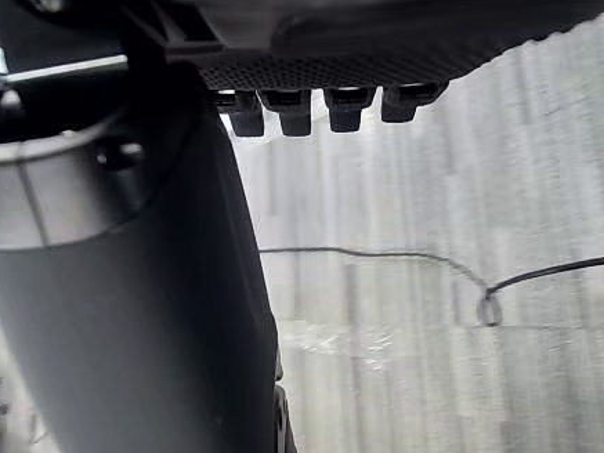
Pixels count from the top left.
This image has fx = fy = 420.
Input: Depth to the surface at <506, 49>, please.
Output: 7 cm
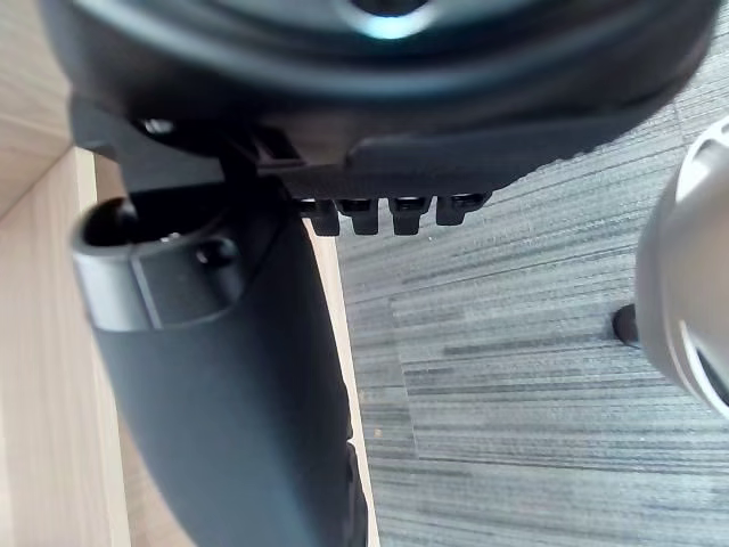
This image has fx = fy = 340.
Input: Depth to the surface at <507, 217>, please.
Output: 60 cm
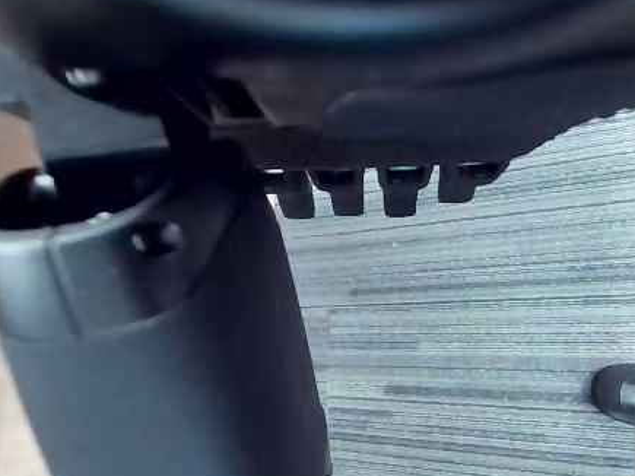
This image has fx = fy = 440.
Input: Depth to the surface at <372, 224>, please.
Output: 71 cm
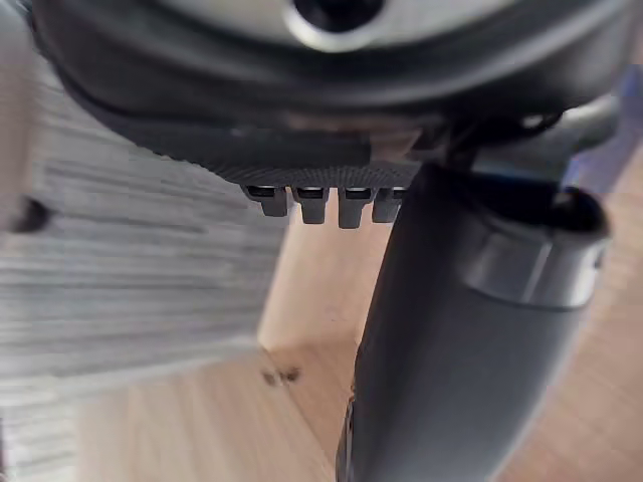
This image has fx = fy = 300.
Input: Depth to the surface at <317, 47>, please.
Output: 4 cm
